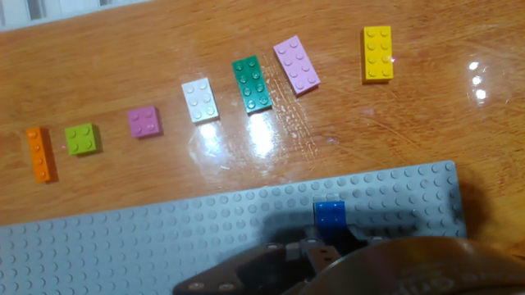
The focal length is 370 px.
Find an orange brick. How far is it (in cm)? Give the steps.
Position in the image: (38, 146)
Opposite edges: (36, 127), (46, 180)
Span in pixels = sqrt((46 - 36)^2 + (180 - 127)^2) = 54 px
Actual span ≈ 3.2 cm
Distance = focal length * actual span / span in pixels = 370 * 3.2 / 54 = 21.9 cm
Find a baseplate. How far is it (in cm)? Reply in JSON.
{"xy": [126, 251], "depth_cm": 21.9}
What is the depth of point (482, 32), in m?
0.23
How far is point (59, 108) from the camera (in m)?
0.23
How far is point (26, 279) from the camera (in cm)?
21.7
